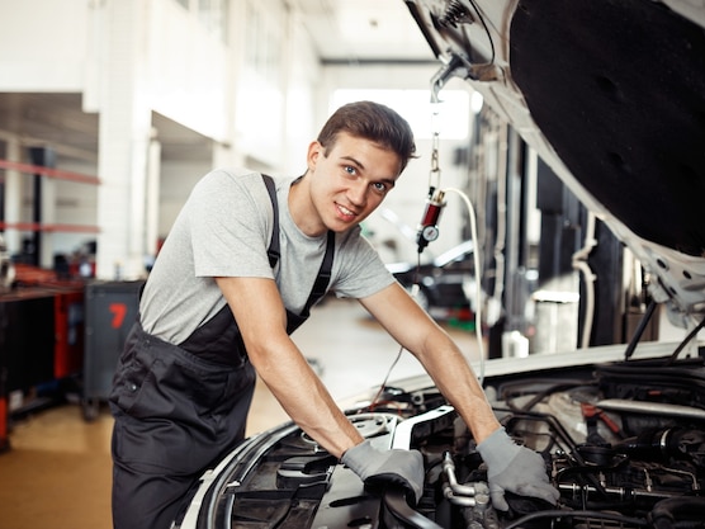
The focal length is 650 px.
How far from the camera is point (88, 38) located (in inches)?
229

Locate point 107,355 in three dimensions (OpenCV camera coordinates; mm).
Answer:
(-1531, 570, 4062)

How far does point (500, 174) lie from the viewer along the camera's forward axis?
17.7 feet

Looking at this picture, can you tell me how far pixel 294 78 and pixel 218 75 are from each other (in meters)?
4.26

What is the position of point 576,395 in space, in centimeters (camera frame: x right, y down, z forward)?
(62, 36, 179)

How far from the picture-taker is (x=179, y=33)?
21.8 feet

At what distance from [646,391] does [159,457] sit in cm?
120

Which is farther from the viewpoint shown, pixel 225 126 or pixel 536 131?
pixel 225 126

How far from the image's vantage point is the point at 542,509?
1.01 meters

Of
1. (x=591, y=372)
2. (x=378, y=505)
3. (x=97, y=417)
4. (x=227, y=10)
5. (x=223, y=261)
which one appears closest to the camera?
(x=378, y=505)

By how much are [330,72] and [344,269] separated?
1363cm

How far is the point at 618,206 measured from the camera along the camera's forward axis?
148 cm

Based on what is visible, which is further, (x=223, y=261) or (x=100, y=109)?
(x=100, y=109)

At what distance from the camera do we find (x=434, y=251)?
13905 mm

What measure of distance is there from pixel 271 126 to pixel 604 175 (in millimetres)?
9937

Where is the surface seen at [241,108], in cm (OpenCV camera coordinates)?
(-153, -215, 896)

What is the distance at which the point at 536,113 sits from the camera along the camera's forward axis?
136 centimetres

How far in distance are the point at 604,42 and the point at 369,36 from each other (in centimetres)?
1214

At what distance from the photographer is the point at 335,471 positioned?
1190 millimetres

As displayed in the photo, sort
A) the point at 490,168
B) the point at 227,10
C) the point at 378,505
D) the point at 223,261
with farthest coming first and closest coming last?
the point at 227,10 > the point at 490,168 > the point at 223,261 > the point at 378,505

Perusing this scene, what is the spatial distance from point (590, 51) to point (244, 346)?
1.02 m

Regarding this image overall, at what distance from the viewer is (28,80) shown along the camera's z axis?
6132 millimetres

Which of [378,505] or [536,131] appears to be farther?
[536,131]
